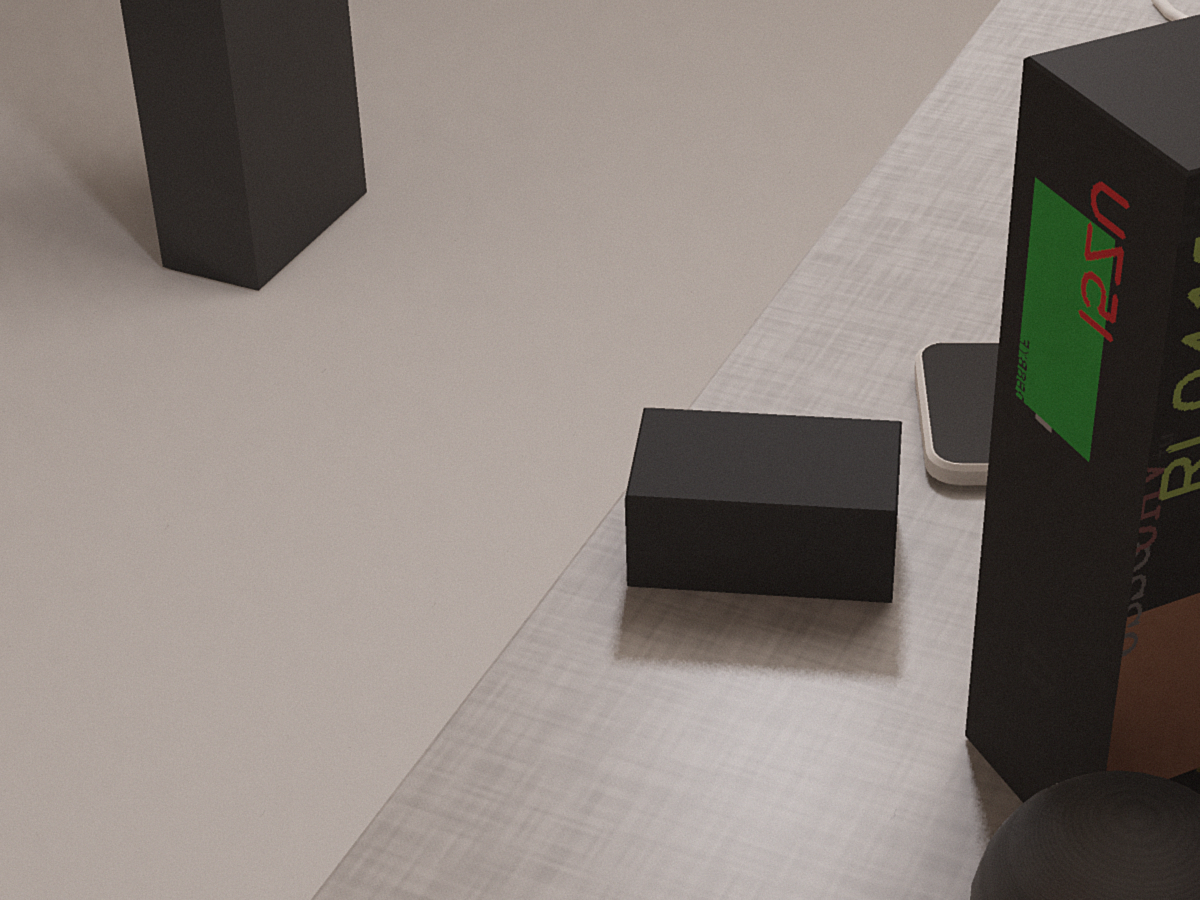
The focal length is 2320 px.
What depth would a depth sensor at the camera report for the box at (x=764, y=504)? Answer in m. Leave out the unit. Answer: 0.64
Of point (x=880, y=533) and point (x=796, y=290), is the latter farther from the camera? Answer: yes
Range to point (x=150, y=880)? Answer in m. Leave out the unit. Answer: 1.59
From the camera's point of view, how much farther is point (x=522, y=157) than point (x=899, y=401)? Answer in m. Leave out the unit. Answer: 1.68
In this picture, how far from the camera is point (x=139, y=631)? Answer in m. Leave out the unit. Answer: 1.81
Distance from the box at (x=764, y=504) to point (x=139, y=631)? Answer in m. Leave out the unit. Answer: 1.24
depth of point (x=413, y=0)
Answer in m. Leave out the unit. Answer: 2.74
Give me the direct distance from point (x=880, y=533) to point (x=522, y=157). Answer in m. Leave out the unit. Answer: 1.81
